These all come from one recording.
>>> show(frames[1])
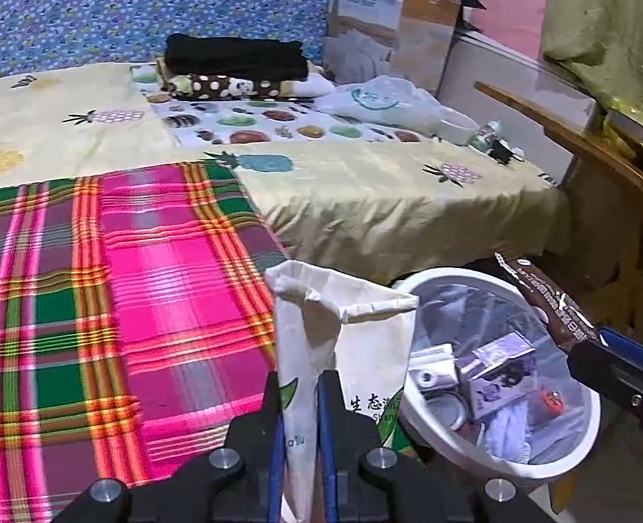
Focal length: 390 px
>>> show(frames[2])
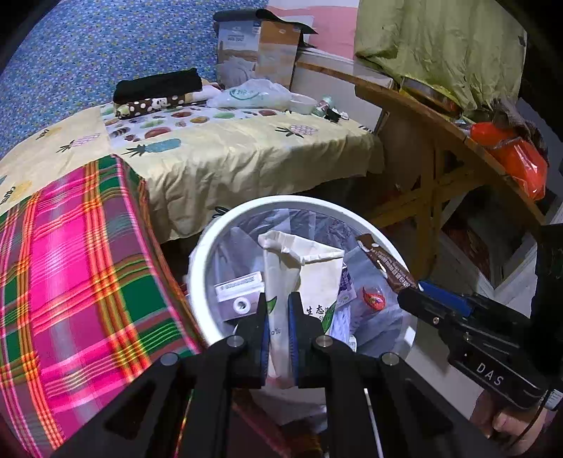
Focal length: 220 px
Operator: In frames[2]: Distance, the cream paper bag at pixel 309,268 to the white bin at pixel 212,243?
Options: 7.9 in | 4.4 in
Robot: 4.4 in
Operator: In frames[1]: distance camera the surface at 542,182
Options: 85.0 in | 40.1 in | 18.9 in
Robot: 40.1 in
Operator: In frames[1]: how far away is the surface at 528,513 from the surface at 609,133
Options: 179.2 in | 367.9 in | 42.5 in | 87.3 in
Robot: 42.5 in
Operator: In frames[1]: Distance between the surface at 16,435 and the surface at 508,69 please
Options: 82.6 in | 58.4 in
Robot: 58.4 in
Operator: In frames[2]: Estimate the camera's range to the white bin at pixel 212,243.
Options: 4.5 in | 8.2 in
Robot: 8.2 in
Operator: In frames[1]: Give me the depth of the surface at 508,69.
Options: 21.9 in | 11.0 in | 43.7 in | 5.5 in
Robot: 43.7 in
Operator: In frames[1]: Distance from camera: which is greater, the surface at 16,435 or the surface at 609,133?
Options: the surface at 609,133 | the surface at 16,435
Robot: the surface at 609,133
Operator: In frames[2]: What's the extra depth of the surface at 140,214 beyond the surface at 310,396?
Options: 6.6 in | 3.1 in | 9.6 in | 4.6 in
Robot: 4.6 in
